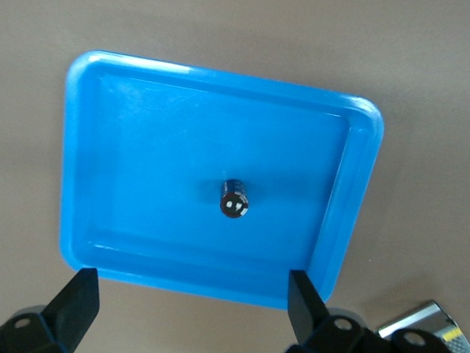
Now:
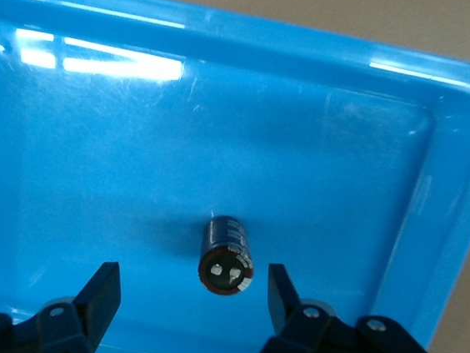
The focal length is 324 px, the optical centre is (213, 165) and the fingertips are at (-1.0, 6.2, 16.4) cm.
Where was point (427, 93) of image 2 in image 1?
[345, 111]
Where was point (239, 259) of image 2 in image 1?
[240, 198]
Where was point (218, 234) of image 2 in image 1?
[229, 187]
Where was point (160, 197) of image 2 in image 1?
[196, 168]
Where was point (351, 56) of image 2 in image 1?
[301, 94]
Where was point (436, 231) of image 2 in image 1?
[348, 183]
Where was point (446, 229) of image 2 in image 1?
[353, 182]
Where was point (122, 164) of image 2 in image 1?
[174, 149]
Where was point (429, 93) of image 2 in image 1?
[345, 110]
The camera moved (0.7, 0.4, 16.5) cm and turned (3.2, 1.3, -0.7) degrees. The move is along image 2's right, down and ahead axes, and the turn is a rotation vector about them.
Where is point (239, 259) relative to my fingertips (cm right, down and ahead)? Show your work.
Same point in image 1: (240, 198)
Lens distortion: small
Corrected for the turn = (240, 198) rotated by (-3.2, -1.3, 0.7) degrees = (232, 217)
Parallax in y = 217 − 259 = -42 px
Pixels from centre = 217 − 165 = 52 px
Depth = (focal length × move down − pixels from centre × move ahead) ÷ parallax = (324 × 0.4 − 52 × 16.5) ÷ (-42) = (129.6 − 858) ÷ (-42) = -728.4 ÷ (-42) = 17.3 cm
Right of the camera = (x − centre x) × depth ÷ focal length = (239 − 213) × 17.3 ÷ 324 = 1.4 cm
Down from the camera = (y − centre y) × depth ÷ focal length = (259 − 165) × 17.3 ÷ 324 = 5.0 cm
Offset = (right, down, depth) − fingertips = (1.4, 5.0, 17.3) − (-1.0, 6.2, 16.4) = (2.4, -1.2, 0.9) cm
Between the fingers? maybe
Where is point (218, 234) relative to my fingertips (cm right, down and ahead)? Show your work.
Same point in image 1: (229, 187)
Lens distortion: small
Corrected for the turn = (229, 187) rotated by (-3.2, -1.3, 0.7) degrees = (221, 205)
Parallax in y = 205 − 234 = -29 px
Pixels from centre = 205 − 165 = 40 px
Depth = (focal length × move down − pixels from centre × move ahead) ÷ parallax = (324 × 0.4 − 40 × 16.5) ÷ (-29) = (129.6 − 660) ÷ (-29) = -530.4 ÷ (-29) = 18.3 cm
Right of the camera = (x − centre x) × depth ÷ focal length = (218 − 213) × 18.3 ÷ 324 = 0.3 cm
Down from the camera = (y − centre y) × depth ÷ focal length = (234 − 165) × 18.3 ÷ 324 = 3.9 cm
Offset = (right, down, depth) − fingertips = (0.3, 3.9, 18.3) − (-1.0, 6.2, 16.4) = (1.3, -2.3, 1.9) cm
Between the fingers? no
